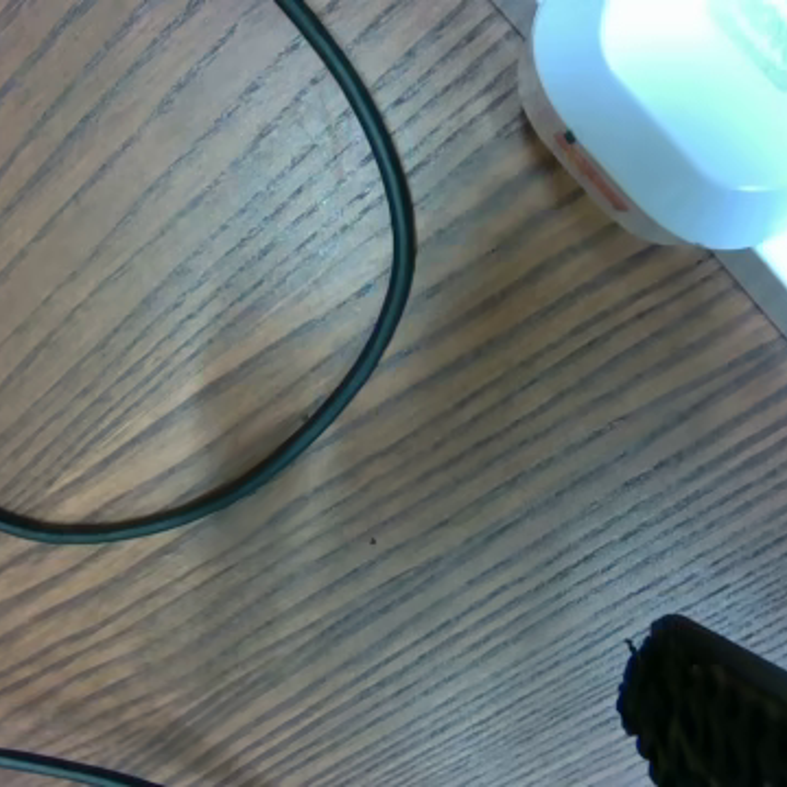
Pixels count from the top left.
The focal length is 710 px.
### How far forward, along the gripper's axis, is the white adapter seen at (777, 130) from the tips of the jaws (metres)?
0.029 metres

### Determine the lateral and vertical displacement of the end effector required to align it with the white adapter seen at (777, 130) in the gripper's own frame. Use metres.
right: 0.064 metres, up: 0.064 metres

